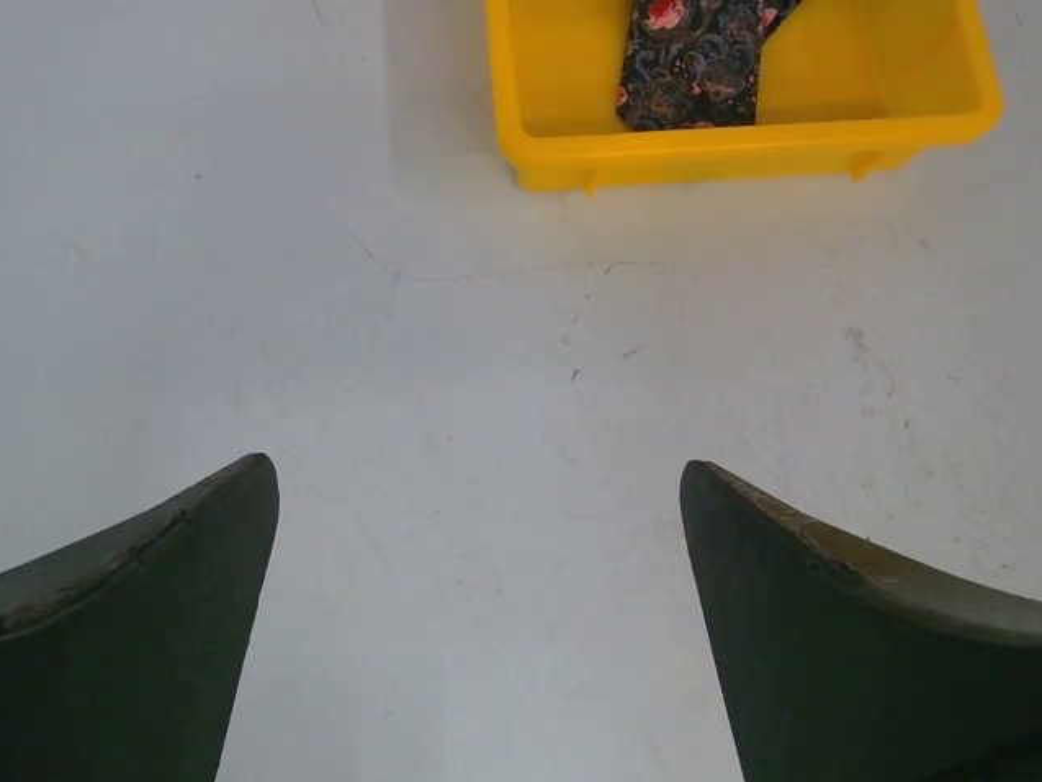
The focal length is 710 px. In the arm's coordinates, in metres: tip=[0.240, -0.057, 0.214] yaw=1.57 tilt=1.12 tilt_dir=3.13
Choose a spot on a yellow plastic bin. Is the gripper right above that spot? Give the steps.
Yellow plastic bin: pixel (875, 80)
Where the gripper would land: (469, 528)
Gap right in the image ≈ 0.237 m
Gap up in the image ≈ 0.254 m
Image right, in the arm's axes = (cos(yaw), sin(yaw)) = (cos(1.57), sin(1.57)) = (0.001, 1.000)
Image up, in the arm's axes = (-sin(yaw), cos(yaw)) = (-1.000, 0.001)
Move = gap right · image right + gap up · image up = 0.237 · (0.001, 1.000) + 0.254 · (-1.000, 0.001) = (-0.254, 0.237) m
Target = tip + move = (0.240, -0.057) + (-0.254, 0.237) = (-0.014, 0.180) m
Length of the move = √((-0.254)² + 0.237²) = 0.347 m
Lined up (within 0.02 m)? 0.347 ≥ 0.02, so no
